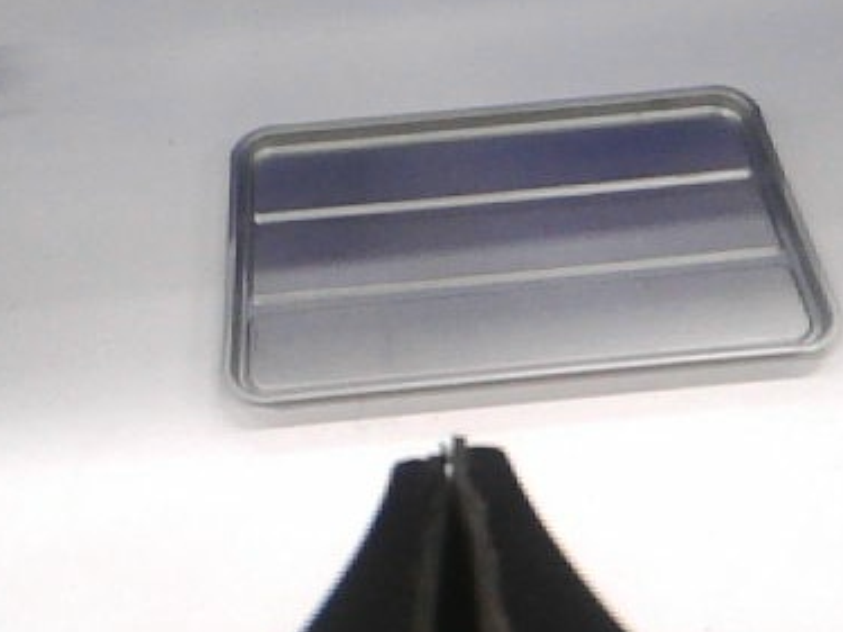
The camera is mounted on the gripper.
- How far is the silver-grey tray at [540, 239] from my fingertips in centimeters?
- 34.7 cm.
